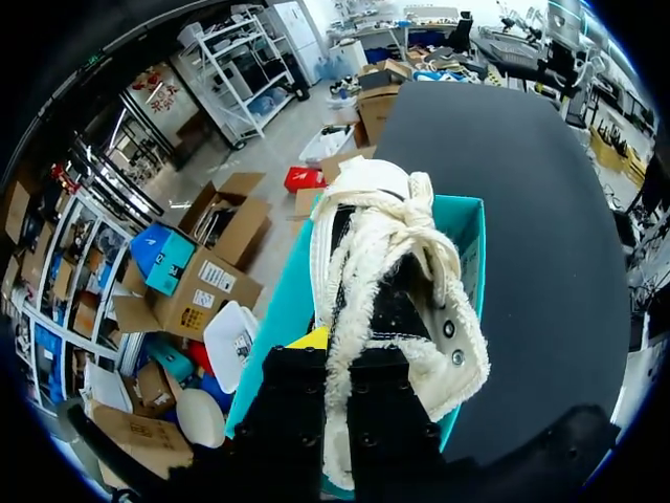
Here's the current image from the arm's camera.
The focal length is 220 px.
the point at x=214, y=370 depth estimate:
85 centimeters
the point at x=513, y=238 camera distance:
31 centimeters
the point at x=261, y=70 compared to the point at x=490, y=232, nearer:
the point at x=490, y=232
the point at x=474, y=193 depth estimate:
38 centimeters
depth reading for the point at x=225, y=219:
139 centimeters
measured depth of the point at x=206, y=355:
98 centimeters
